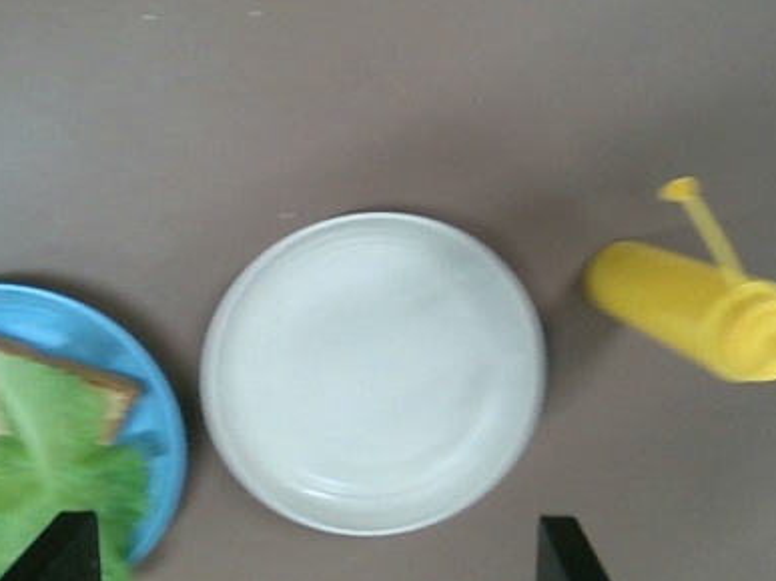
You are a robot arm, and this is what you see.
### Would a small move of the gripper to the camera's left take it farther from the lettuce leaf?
No.

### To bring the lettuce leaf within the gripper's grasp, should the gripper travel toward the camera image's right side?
No.

